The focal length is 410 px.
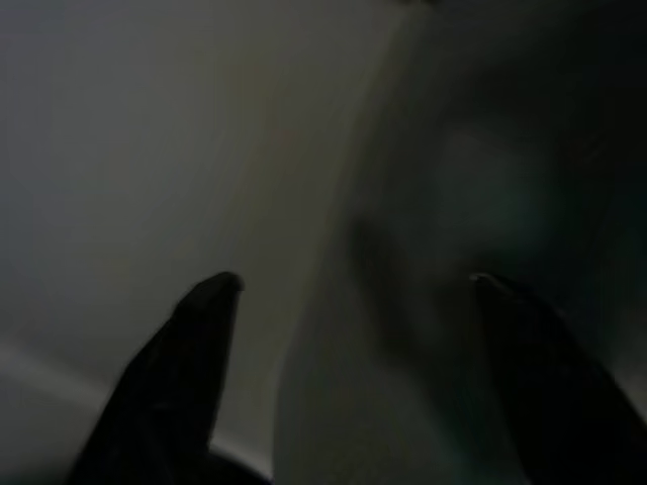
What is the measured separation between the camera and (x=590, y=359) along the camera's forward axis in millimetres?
70

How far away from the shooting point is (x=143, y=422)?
0.227ft

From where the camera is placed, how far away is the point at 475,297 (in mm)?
116

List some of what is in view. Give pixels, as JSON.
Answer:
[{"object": "blurred pillow", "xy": [475, 202]}]

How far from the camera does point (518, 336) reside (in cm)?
8.7
